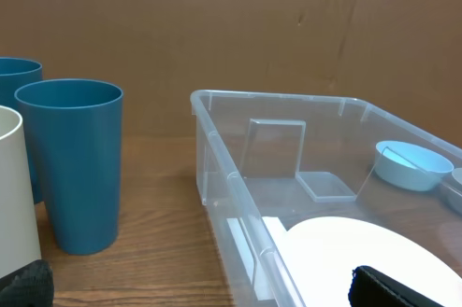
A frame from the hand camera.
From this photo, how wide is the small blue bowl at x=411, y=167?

2.2 in

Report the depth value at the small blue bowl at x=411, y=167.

14.6 in

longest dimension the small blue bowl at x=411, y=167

3.6 in

